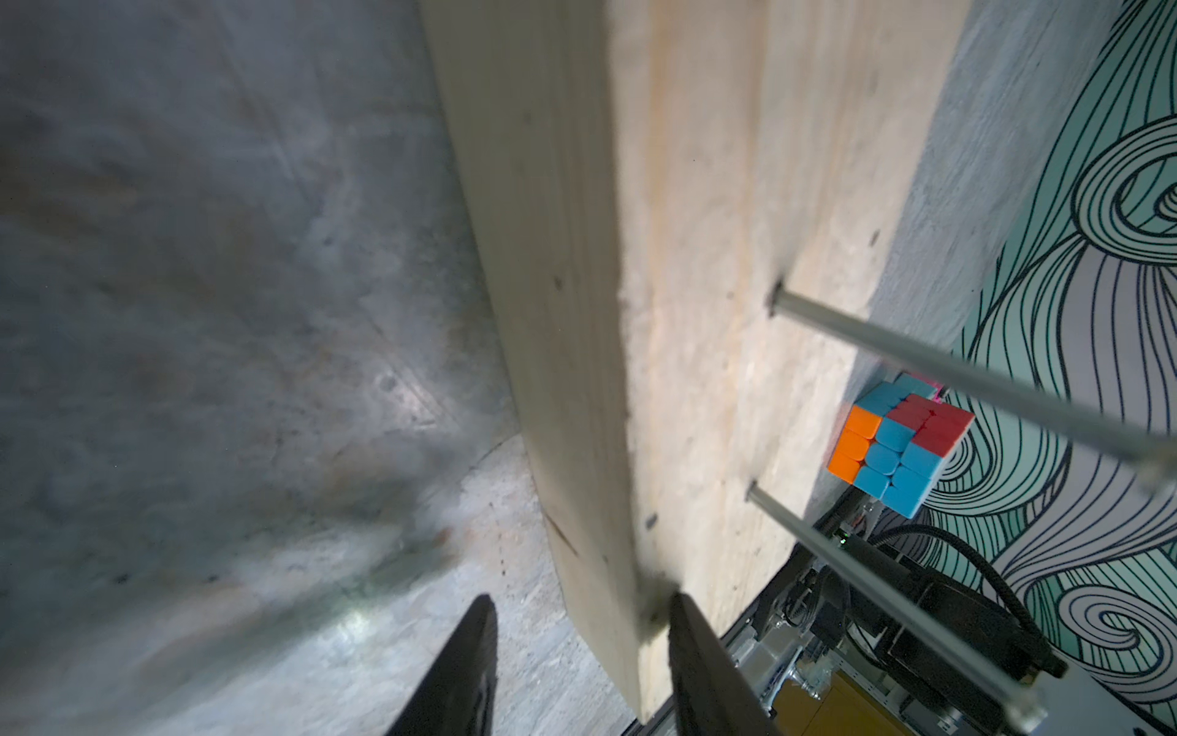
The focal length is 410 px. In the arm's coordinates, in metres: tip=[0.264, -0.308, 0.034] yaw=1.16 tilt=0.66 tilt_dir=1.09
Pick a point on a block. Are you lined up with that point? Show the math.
Block: pixel (880, 456)
Spot straight below the gripper: (523, 534)
Offset right in the picture ~ 0.252 m
Offset up in the picture ~ -0.086 m (measured in the arm's xy plane; from this camera angle, the point appears above the landing spot)
Picture right, in the arm's axes = (cos(yaw), sin(yaw)) = (cos(1.16), sin(1.16)) = (0.399, 0.917)
Picture up, in the arm's axes = (-sin(yaw), cos(yaw)) = (-0.917, 0.399)
Move = offset right * picture right + offset up * picture up = 0.252 * (0.399, 0.917) + (-0.086) * (-0.917, 0.399) = (0.179, 0.197) m
New position = tip + move = (0.264, -0.308) + (0.179, 0.197) = (0.443, -0.111) m
Length of the move = sqrt(0.179**2 + 0.197**2) = 0.266 m
Lined up (within 0.02 m)? 0.266 >= 0.02, so no
